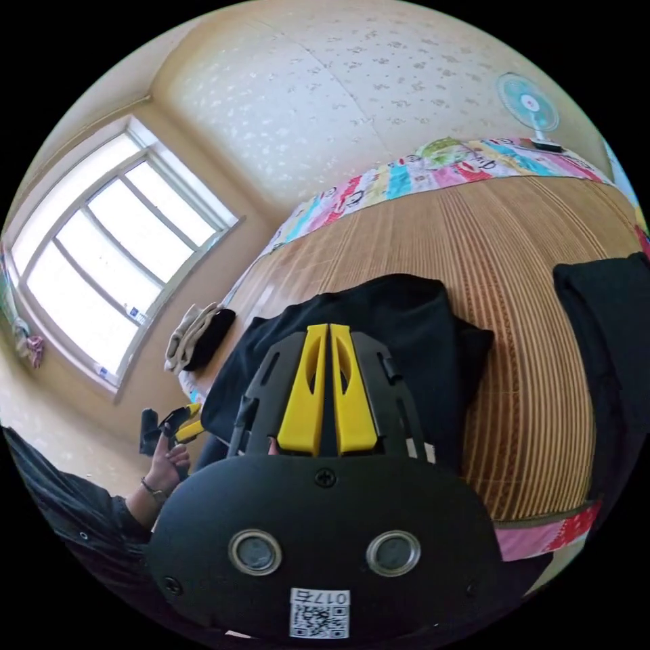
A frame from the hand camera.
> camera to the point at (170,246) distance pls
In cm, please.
Somewhere near 131.7 cm.
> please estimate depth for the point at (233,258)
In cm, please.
160.0 cm.
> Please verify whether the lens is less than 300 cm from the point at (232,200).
Yes
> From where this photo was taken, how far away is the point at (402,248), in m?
Around 0.456 m.
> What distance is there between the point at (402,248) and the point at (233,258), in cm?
That's roughly 164.9 cm.
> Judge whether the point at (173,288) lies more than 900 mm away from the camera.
Yes
